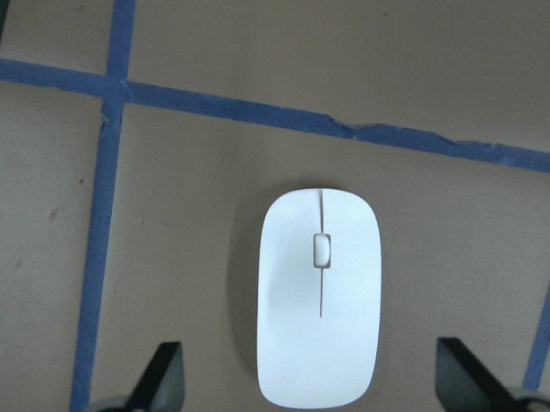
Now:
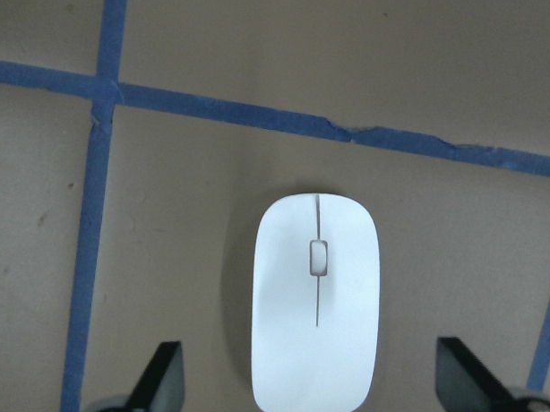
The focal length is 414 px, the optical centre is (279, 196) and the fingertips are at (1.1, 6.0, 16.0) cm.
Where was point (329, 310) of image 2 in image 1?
[332, 302]
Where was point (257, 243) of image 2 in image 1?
[262, 237]
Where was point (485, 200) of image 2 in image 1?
[484, 194]
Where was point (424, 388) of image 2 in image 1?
[423, 379]
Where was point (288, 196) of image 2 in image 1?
[292, 191]
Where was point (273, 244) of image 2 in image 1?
[278, 237]
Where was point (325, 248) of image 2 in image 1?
[328, 241]
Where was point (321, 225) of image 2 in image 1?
[324, 219]
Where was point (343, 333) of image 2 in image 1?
[346, 325]
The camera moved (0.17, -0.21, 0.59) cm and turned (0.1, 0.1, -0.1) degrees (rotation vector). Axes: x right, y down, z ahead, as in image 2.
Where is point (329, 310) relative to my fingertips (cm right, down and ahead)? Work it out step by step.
In image 1: (332, 302)
Lens distortion: small
With the camera's turn undone = (332, 302) rotated by (-0.1, -0.1, 0.1) degrees = (331, 303)
Disparity in y = 303 - 310 = -7 px, too small to triangulate
Depth by eye ≈ 18.8 cm
Right of the camera = (x - centre x) · depth / focal length = (329 - 279) · 18.8 / 414 = 2.3 cm
Down from the camera = (y - centre y) · depth / focal length = (310 - 196) · 18.8 / 414 = 5.2 cm
Offset = (right, down, depth) - fingertips = (2.3, 5.2, 18.8) - (1.1, 6.0, 16.0) = (1.2, -0.8, 2.8) cm
Between the fingers? no
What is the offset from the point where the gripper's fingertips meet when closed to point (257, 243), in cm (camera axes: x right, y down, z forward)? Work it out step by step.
In image 1: (262, 237)
Lens distortion: small
With the camera's turn undone = (262, 237) rotated by (-0.1, -0.1, 0.1) degrees = (261, 238)
Disparity in y = 238 - 243 = -5 px, too small to triangulate
Depth by eye ≈ 18.6 cm
Right of the camera = (x - centre x) · depth / focal length = (257 - 279) · 18.6 / 414 = -1.0 cm
Down from the camera = (y - centre y) · depth / focal length = (243 - 196) · 18.6 / 414 = 2.1 cm
Offset = (right, down, depth) - fingertips = (-1.0, 2.1, 18.6) - (1.1, 6.0, 16.0) = (-2.1, -3.9, 2.6) cm
Between the fingers? no
